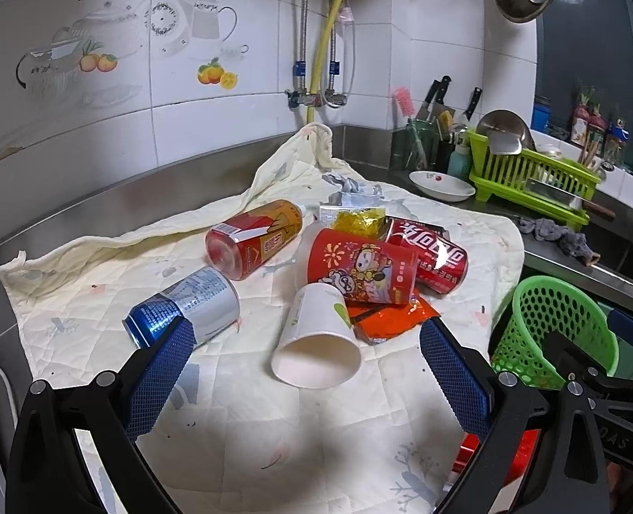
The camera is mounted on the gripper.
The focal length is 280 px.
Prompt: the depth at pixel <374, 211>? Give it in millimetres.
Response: 322

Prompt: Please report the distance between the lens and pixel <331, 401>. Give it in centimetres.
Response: 22.1

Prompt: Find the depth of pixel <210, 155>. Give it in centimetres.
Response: 48.0

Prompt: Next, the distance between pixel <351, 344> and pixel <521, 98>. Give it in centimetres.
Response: 101.9

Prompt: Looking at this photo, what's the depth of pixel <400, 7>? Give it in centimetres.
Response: 60.9

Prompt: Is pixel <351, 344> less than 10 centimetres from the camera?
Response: no

